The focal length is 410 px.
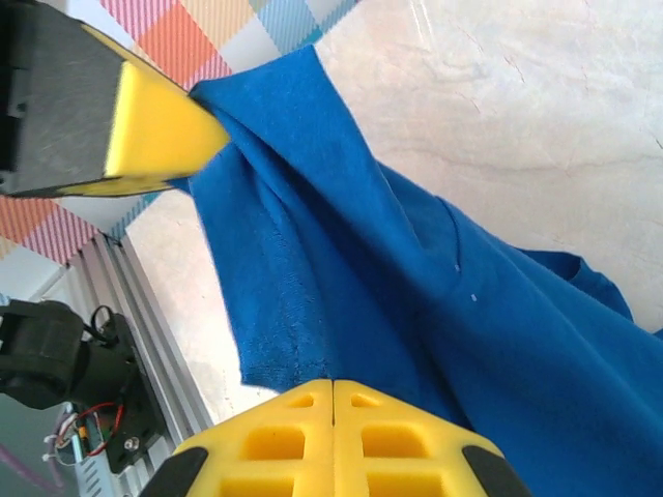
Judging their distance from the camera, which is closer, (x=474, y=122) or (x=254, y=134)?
(x=254, y=134)

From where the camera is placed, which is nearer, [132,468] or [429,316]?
[429,316]

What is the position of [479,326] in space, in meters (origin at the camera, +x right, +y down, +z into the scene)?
(0.045, 0.023, 0.120)

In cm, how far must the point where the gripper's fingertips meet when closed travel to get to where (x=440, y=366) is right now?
4.6

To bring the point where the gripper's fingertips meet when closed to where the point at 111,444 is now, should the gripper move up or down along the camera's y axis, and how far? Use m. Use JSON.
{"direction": "down", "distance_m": 0.170}

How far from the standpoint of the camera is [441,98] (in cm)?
46.8

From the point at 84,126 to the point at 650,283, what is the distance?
34.6 cm

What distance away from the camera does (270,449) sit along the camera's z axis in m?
0.07

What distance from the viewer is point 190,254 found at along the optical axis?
53.7cm

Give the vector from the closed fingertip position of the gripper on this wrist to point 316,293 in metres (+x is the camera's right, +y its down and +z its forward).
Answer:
(-0.004, -0.023, 0.019)

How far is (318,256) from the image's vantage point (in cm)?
12.1

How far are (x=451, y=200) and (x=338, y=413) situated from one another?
349mm

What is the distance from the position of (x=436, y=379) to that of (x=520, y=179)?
303mm

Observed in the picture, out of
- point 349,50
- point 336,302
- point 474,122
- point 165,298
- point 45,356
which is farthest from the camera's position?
point 349,50

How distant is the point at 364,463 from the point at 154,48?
2.221 ft

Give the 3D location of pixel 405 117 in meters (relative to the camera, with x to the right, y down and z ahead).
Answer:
(0.093, -0.156, 0.479)

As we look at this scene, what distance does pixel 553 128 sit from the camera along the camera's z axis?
0.38 meters

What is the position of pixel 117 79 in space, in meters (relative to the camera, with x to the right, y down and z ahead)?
(-0.062, -0.051, 0.120)

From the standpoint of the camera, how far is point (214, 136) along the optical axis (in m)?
0.14

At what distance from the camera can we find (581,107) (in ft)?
1.24

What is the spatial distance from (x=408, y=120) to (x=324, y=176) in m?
0.39

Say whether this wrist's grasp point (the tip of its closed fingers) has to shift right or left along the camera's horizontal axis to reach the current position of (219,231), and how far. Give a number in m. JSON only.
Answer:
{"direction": "left", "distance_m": 0.035}

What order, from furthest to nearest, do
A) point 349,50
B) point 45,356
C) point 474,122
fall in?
point 349,50
point 474,122
point 45,356

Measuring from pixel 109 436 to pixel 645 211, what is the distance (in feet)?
1.77

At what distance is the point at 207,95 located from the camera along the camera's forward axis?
133 millimetres

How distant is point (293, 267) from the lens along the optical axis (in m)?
0.11

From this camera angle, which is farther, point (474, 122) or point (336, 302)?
point (474, 122)
